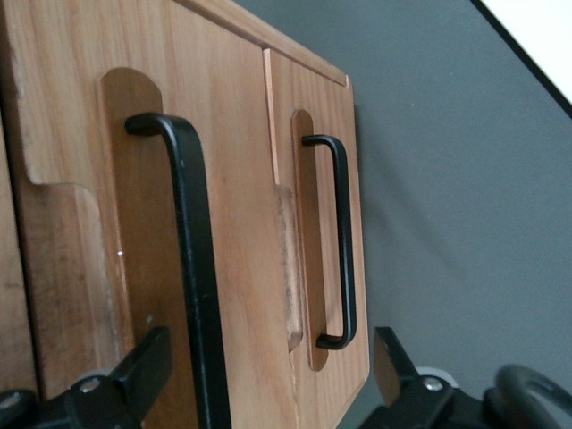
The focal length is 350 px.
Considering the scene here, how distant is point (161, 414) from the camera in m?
0.146

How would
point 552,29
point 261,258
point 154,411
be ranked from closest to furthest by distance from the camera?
point 154,411
point 261,258
point 552,29

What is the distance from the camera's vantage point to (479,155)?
0.320 meters

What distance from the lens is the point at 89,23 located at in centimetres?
13.0

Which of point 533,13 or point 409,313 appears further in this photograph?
point 409,313

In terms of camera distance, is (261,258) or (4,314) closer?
(4,314)

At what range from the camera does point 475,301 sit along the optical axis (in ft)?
1.103

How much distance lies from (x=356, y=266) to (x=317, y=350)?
109mm

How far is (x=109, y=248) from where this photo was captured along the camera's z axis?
5.23 inches

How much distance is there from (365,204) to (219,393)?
0.283 m

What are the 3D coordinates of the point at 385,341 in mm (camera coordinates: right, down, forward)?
(34, 45, 123)

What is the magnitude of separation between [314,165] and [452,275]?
0.188 meters

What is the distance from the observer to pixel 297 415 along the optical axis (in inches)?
9.80

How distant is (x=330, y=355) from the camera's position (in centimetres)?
30.1

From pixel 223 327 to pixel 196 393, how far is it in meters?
0.057

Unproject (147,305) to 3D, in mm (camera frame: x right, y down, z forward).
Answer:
(-59, 38, 143)

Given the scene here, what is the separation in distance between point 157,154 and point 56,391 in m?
0.097

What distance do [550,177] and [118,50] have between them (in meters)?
0.334

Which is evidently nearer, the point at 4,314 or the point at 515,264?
the point at 4,314

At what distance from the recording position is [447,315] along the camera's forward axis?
0.351 m

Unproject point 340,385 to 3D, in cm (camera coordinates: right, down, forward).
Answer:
(4.6, 15.8, 31.7)

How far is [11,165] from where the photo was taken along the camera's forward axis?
0.110 meters

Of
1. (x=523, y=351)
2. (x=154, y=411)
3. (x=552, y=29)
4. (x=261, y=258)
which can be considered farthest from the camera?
(x=523, y=351)
